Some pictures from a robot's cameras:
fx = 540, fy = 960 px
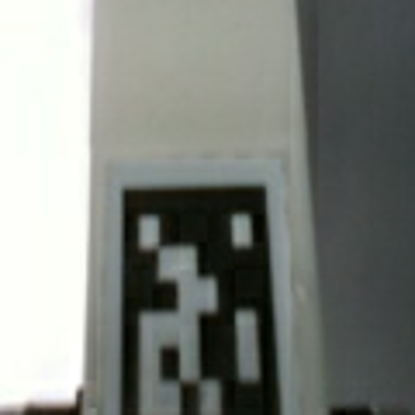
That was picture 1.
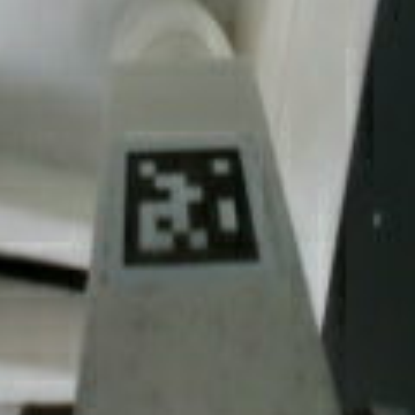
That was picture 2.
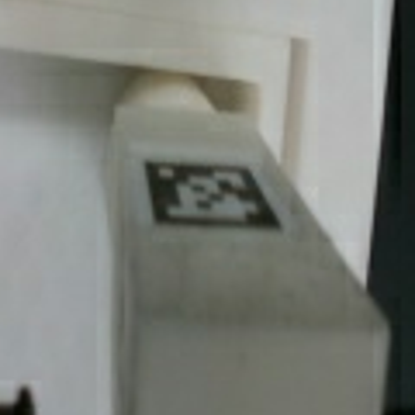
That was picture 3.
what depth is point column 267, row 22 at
About 0.13 m
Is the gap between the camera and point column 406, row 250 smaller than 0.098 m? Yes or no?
No
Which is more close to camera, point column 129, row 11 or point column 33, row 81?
Point column 129, row 11
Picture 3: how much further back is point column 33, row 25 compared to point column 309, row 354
About 0.05 m
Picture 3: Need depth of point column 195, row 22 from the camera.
About 0.12 m
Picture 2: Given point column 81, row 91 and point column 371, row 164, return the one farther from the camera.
Point column 371, row 164
